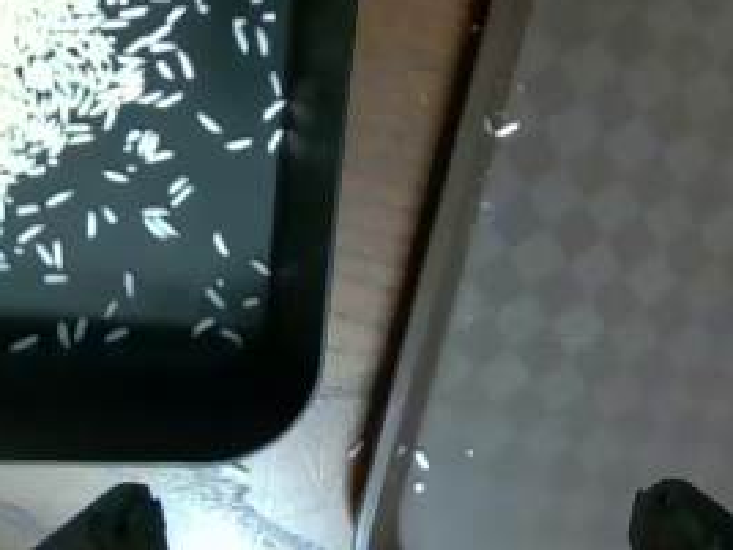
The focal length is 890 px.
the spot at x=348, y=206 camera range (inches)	9
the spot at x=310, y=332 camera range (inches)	9
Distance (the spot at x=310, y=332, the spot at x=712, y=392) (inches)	5
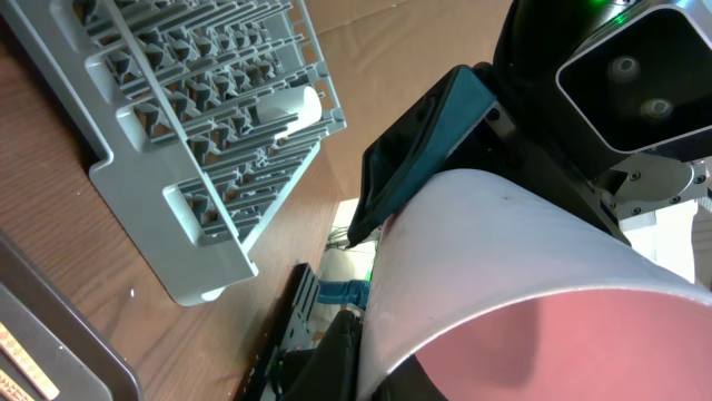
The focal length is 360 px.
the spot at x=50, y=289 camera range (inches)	10
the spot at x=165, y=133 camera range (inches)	12
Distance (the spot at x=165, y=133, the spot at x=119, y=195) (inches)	3
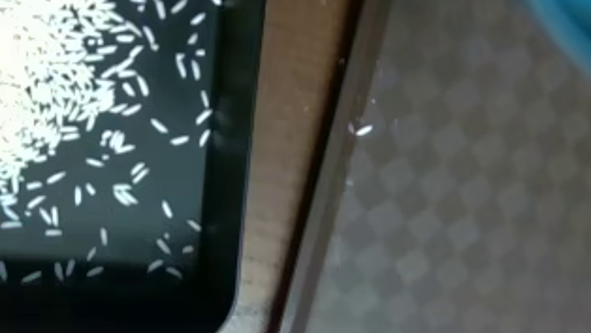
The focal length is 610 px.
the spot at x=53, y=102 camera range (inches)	8
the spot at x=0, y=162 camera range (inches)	8
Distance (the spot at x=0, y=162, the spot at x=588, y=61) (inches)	9
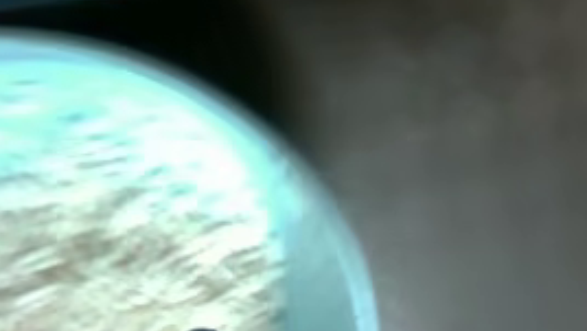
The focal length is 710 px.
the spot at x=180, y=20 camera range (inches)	6
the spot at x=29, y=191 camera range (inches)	6
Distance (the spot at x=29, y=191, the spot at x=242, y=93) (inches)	2
